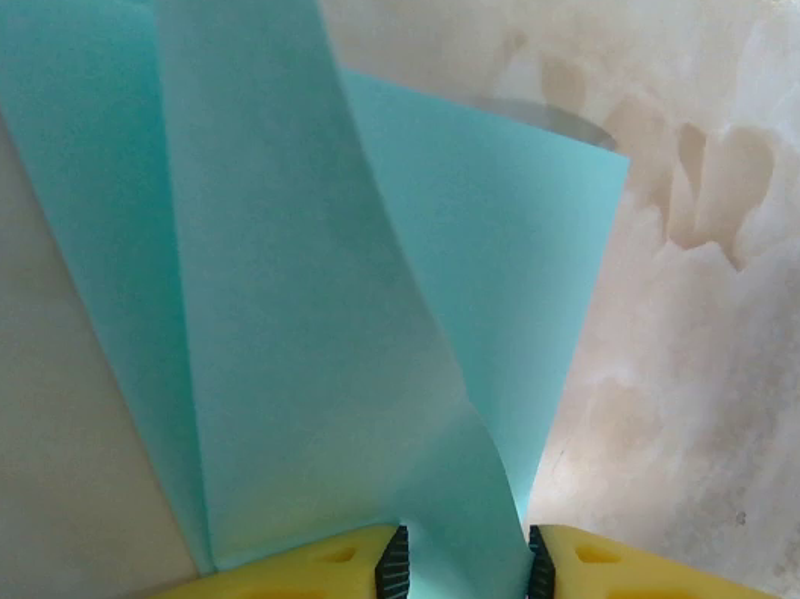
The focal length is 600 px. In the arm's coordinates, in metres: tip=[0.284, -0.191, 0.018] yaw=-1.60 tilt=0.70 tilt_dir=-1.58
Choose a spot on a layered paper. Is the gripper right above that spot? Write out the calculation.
Layered paper: at (289, 270)
Going straight down, the gripper lands at: (464, 551)
Error right in the image ~ -0.020 m
Error up in the image ~ 0.049 m
Image right, in the arm's axes = (cos(yaw), sin(yaw)) = (cos(-1.60), sin(-1.60)) = (-0.029, -1.000)
Image up, in the arm's axes = (-sin(yaw), cos(yaw)) = (1.000, -0.029)
Move = error right * image right + error up * image up = -0.020 * (-0.029, -1.000) + 0.049 * (1.000, -0.029) = (0.050, 0.019) m
Goal = tip + move = (0.284, -0.191) + (0.050, 0.019) = (0.334, -0.172) m
Length of the move = sqrt(0.050**2 + 0.019**2) = 0.053 m
Lined up (within 0.02 m)? 0.053 >= 0.02, so no
